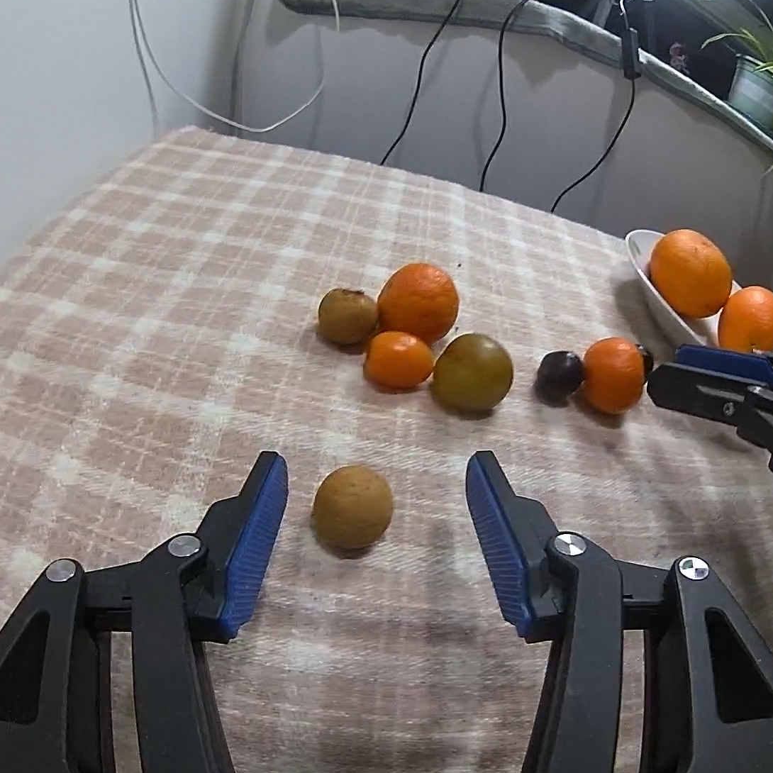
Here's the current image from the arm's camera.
I'm about to grab the small round brown fruit at (348,315). How wide is it in cm?
=> 2.6
Need to know the nearer one: the small round brown fruit at (348,315) or the plate.
=> small round brown fruit
Give the depth of the tangerine at (419,302) relative to the camera. Give it in cm.
=> 18.8
How far is the small round brown fruit at (348,315) to the tangerine at (419,302) in cm?
=> 3.1
